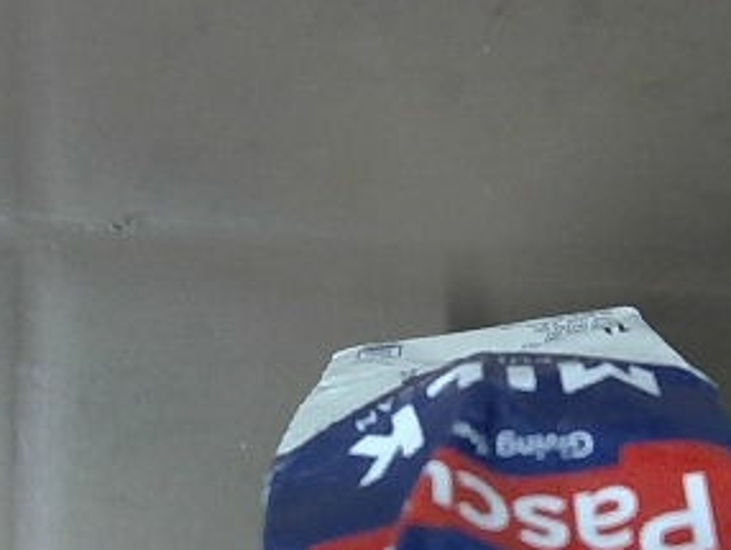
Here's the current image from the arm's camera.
In this image, the depth of the spot at pixel <254, 249> is roughly 33.3 centimeters.
The z-distance from the camera to the spot at pixel <131, 3> is 33.4 centimeters.
Of the spot at pixel <492, 93> and the spot at pixel <517, 402>, the one farther from the camera is the spot at pixel <492, 93>.
The depth of the spot at pixel <152, 364> is 33.5 centimeters.
In this image, the depth of the spot at pixel <420, 203> is roughly 32.9 centimeters.
